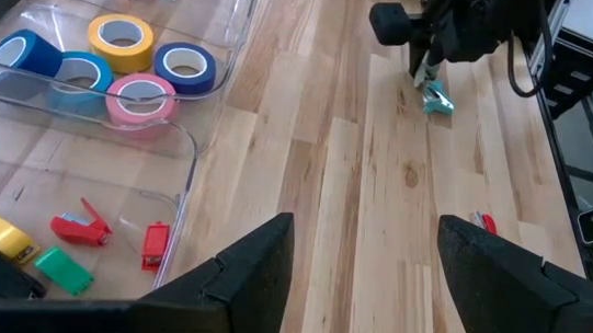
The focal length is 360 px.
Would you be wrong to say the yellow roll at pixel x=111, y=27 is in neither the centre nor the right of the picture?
No
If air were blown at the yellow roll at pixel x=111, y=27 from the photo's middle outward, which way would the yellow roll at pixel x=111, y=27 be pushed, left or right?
Left
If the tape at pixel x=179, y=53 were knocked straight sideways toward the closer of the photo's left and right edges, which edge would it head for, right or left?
Left
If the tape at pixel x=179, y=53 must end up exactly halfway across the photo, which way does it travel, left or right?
Right
